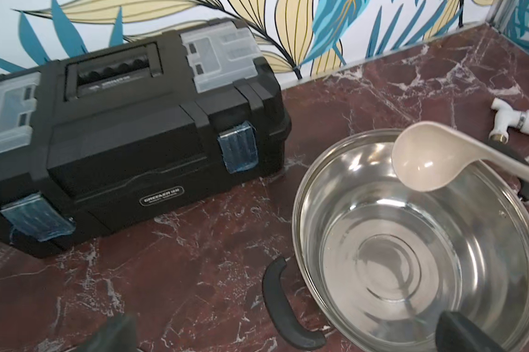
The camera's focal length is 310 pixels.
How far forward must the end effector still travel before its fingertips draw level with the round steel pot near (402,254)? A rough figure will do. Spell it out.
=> twenty-seven centimetres
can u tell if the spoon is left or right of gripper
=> right
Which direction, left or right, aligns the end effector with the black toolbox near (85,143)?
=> left
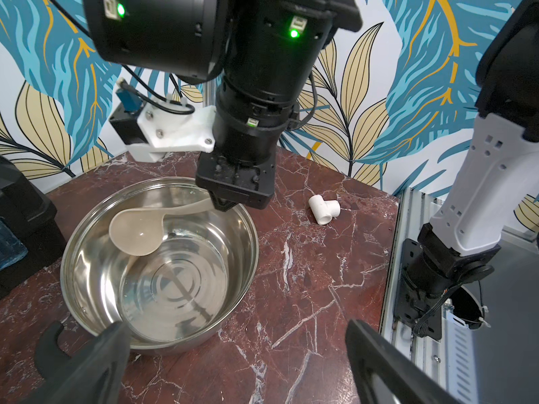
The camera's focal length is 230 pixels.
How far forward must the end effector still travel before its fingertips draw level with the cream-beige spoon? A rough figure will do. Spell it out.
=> twenty-seven centimetres
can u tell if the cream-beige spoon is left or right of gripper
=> left
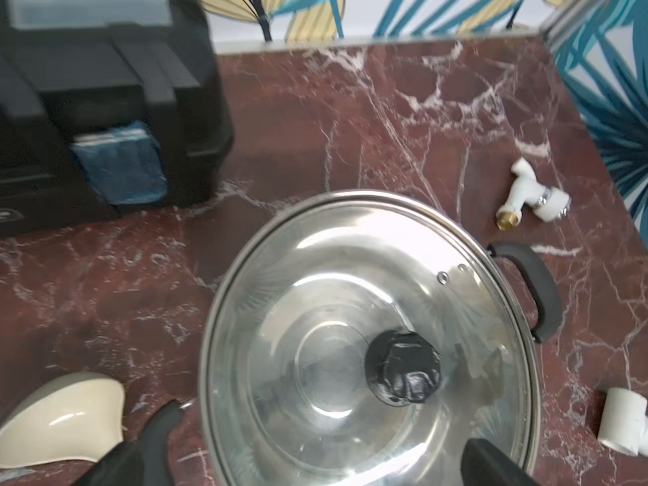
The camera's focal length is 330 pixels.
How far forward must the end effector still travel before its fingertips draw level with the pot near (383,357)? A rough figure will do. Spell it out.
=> ten centimetres
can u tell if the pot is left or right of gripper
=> right
